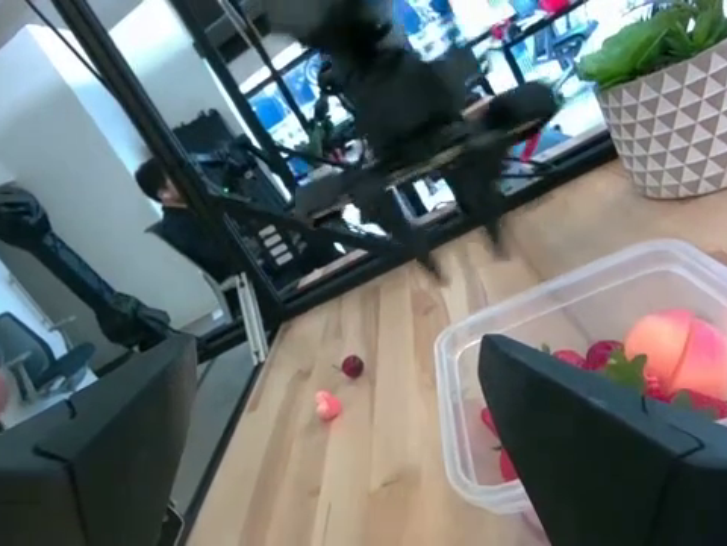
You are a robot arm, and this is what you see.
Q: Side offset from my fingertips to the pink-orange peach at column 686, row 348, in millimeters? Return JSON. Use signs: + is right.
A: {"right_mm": 188}
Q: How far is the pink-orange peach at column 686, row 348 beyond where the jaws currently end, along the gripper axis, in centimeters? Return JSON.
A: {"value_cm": 12.9}
